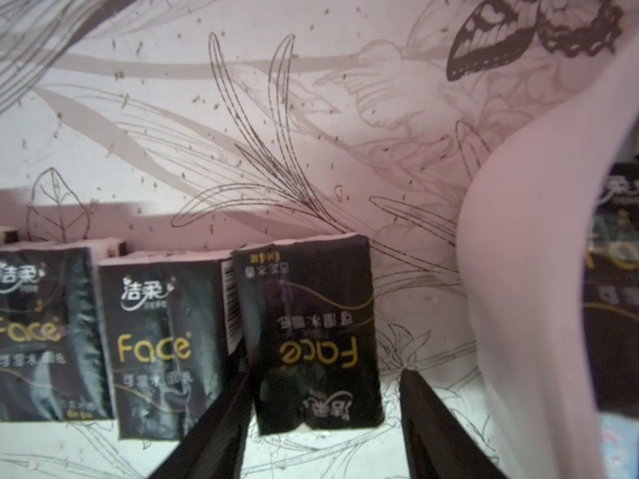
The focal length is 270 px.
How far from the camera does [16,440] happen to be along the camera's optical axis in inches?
5.26

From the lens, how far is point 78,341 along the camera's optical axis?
9.8cm

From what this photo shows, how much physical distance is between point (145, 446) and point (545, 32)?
0.749 ft

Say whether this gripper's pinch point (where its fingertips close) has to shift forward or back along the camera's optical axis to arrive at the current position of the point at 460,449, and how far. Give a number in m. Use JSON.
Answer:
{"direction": "back", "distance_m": 0.034}

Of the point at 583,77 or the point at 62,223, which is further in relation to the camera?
the point at 62,223

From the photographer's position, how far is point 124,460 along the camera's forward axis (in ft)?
0.42

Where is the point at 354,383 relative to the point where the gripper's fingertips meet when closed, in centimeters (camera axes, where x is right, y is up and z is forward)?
(0.9, 0.5, -0.7)

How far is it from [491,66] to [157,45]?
0.13 meters

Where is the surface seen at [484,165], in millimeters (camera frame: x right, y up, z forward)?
(62, 26, 98)

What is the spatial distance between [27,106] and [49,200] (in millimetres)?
37

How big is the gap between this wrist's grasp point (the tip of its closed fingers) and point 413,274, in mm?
51

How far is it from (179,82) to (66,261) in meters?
0.07

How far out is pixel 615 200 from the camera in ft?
0.24

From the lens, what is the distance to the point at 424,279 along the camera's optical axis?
10.6cm

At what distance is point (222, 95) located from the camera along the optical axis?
10.6 centimetres

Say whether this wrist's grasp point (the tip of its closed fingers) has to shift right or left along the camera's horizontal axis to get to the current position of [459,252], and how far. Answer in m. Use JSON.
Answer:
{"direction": "right", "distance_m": 0.051}

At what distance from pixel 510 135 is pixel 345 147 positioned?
0.06 meters

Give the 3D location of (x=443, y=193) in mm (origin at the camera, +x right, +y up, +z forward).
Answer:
(48, 17, 102)

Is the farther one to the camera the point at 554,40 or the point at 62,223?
the point at 62,223

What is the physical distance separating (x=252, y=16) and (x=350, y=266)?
96 millimetres

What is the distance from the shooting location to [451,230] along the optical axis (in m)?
0.10

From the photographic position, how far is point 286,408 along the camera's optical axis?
0.09 m

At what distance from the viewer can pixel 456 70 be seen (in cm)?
9.7

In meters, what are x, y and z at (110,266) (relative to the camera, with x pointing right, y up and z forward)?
(-0.072, -0.008, 0.095)
